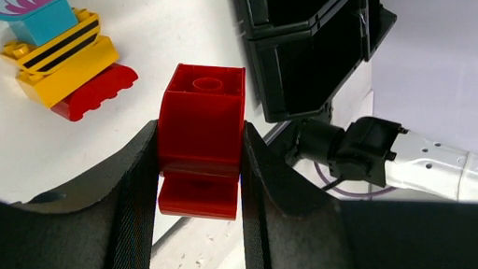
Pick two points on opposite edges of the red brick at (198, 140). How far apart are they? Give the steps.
Real span ≈ 6.2 cm
Opposite edges: (193, 215), (204, 66)
Span in the image = √((204 - 193)² + (215 - 66)²) = 149 px
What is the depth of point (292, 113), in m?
0.45
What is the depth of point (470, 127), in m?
0.70
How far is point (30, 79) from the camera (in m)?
0.23
